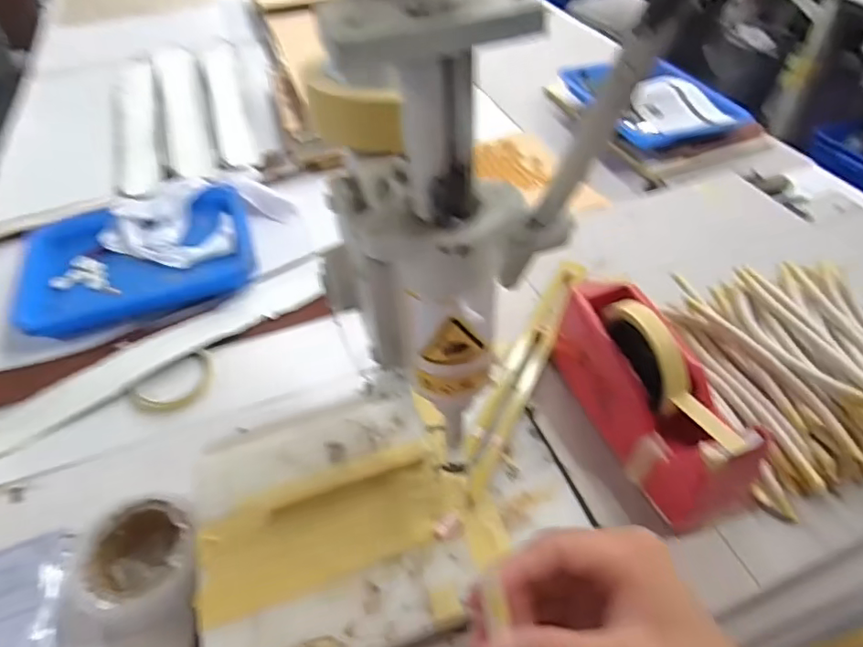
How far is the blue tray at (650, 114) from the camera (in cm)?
96.4
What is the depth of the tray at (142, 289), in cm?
75.6
